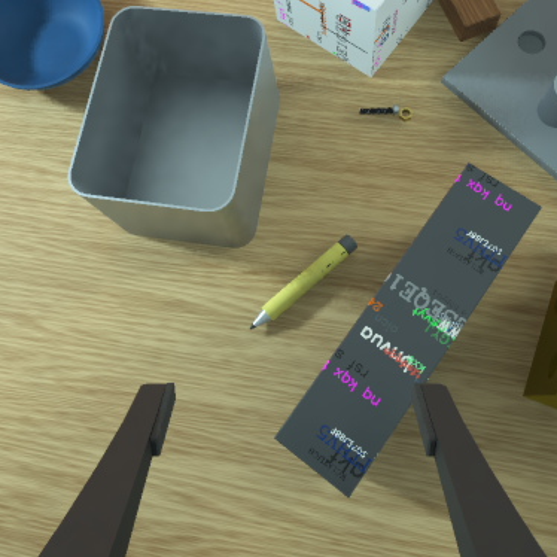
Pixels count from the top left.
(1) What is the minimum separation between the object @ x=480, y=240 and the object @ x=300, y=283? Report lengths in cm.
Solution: 3.9 cm.
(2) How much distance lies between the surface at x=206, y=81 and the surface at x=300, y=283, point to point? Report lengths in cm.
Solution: 19.9 cm.
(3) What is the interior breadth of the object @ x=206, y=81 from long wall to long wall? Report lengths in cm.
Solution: 11.1 cm.
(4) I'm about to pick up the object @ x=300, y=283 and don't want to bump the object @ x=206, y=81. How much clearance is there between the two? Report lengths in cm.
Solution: 4.7 cm.
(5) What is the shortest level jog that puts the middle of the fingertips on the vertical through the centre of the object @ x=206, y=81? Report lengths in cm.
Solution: 21.8 cm.
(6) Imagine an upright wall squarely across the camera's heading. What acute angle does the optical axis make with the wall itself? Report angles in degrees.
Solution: 13°.
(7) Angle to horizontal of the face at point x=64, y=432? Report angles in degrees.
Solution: 0°.
